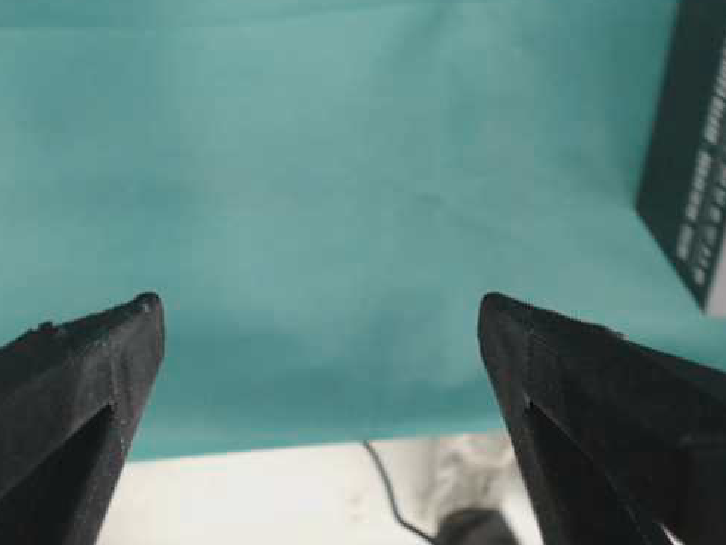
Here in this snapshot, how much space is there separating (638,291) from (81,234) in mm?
271

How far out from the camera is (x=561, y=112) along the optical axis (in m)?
0.419

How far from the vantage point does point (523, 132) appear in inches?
16.61

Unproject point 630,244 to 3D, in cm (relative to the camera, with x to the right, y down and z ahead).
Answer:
(12.8, -1.3, 45.9)

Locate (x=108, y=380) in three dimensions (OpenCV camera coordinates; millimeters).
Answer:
(-37, 16, 134)

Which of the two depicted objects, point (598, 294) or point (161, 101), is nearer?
point (161, 101)

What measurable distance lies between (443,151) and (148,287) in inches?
6.05

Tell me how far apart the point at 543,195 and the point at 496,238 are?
30mm

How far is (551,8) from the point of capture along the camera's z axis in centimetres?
39.2

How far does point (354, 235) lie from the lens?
44.2 cm

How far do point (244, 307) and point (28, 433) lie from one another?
0.353 metres

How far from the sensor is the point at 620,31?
401 mm

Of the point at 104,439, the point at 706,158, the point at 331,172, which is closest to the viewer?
the point at 104,439

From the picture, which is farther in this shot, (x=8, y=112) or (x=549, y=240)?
(x=549, y=240)

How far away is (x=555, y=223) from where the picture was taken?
0.448 m

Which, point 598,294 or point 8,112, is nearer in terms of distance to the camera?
point 8,112

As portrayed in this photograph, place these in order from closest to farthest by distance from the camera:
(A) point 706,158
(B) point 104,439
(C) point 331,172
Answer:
(B) point 104,439, (A) point 706,158, (C) point 331,172

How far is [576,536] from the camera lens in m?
0.129

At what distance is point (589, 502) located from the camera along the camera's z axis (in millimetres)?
133

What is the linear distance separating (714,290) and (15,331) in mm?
317

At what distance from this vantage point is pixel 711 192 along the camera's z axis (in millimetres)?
358

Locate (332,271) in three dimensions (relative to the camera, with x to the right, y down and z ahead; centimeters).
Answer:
(-1.5, -0.1, 45.1)
